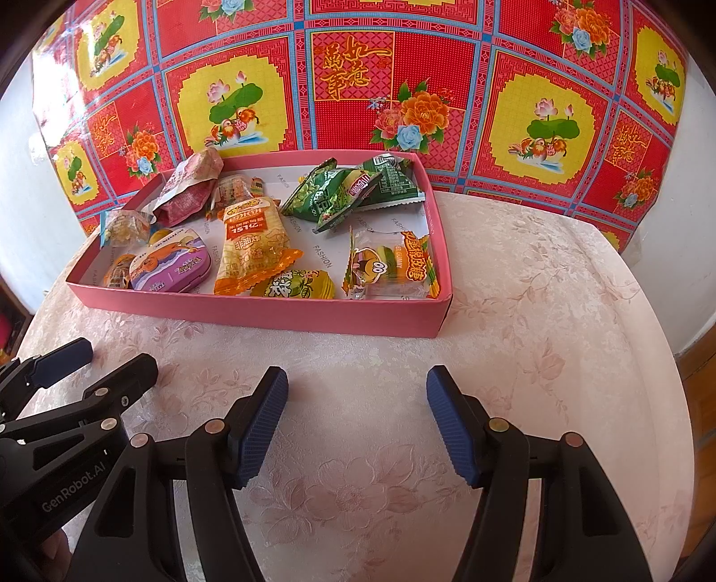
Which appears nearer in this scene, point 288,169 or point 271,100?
point 271,100

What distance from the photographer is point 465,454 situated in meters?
0.07

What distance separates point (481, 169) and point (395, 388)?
0.712ft

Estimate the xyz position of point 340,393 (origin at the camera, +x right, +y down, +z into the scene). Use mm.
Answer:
(-8, 42, 119)

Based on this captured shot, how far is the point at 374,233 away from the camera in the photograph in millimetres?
156

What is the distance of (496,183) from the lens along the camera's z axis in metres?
0.23

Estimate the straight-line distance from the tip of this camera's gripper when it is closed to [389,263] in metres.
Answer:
0.06

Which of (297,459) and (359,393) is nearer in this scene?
(297,459)

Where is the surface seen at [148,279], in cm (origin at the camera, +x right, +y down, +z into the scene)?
(-13.5, -1.3, 13.8)

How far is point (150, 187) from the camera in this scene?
215mm

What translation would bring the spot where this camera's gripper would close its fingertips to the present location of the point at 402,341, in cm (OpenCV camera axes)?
(2.1, -1.5, 0.7)

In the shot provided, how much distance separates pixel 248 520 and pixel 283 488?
23mm

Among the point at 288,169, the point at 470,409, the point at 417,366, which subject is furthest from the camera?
the point at 288,169

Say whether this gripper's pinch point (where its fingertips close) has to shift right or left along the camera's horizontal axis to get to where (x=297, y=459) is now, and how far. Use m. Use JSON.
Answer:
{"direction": "left", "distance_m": 0.027}

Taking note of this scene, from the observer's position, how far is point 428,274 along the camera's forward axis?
0.14 meters

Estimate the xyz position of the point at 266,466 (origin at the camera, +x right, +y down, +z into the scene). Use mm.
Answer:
(-39, 71, 96)

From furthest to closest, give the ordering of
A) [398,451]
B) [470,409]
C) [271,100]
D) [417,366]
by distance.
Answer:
[271,100], [417,366], [398,451], [470,409]

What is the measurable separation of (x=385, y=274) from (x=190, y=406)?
11.9 centimetres

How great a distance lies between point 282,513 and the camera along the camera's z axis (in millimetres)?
84

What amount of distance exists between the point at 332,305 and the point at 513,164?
0.23m

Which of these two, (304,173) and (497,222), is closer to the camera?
(497,222)

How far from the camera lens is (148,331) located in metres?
0.14

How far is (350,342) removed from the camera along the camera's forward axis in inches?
5.35

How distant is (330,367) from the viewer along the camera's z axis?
0.13 m

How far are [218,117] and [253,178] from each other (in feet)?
0.25

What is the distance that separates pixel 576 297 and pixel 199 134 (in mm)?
356

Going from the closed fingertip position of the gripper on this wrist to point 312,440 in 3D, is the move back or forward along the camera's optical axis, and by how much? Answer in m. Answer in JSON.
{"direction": "back", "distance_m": 0.024}
